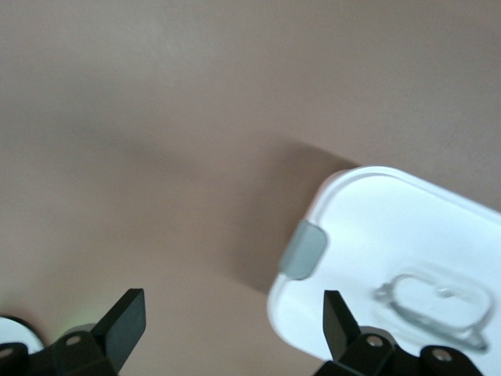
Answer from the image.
### What direction, left or right, puts the gripper in line with the white lid near (x=406, y=250)?
Options: left | right
right

